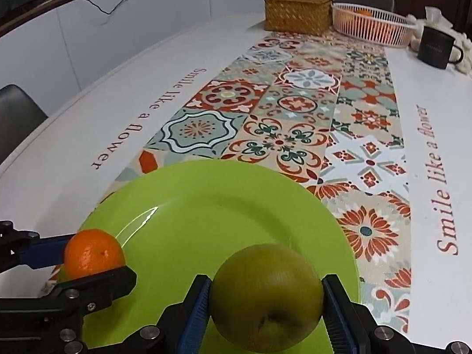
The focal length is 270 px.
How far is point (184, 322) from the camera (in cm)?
8.4
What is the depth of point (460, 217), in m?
0.222
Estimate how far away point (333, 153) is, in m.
0.277
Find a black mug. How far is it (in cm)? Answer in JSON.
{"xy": [437, 45], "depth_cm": 47.1}
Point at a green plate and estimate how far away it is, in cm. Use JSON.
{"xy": [182, 217], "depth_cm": 21.4}
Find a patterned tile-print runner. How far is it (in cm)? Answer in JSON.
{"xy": [302, 107], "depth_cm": 33.8}
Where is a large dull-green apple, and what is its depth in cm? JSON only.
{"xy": [265, 303], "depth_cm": 10.0}
